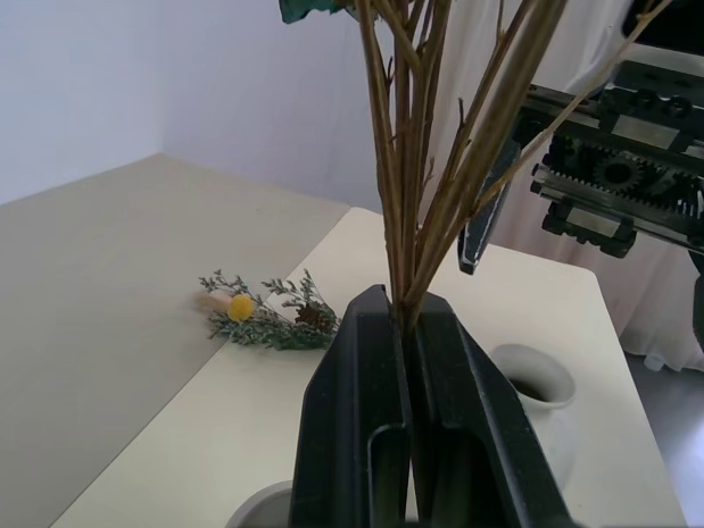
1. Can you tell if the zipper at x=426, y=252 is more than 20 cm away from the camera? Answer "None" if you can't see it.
None
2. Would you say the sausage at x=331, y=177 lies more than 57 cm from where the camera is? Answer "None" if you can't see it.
None
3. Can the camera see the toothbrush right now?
Nope
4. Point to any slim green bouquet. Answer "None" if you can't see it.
x=263, y=319
